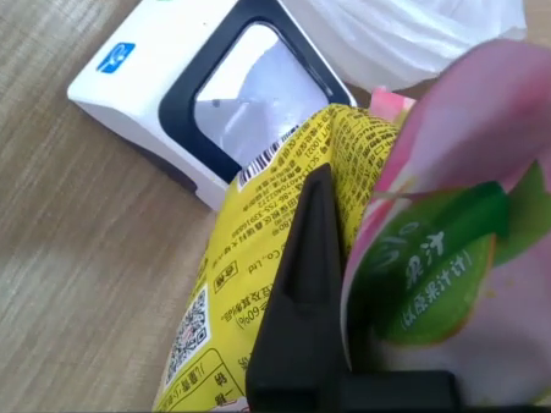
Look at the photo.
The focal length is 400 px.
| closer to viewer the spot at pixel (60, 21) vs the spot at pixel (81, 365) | the spot at pixel (60, 21) |
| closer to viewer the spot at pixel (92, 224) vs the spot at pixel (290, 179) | the spot at pixel (290, 179) |
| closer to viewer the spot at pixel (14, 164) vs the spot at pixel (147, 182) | the spot at pixel (14, 164) |
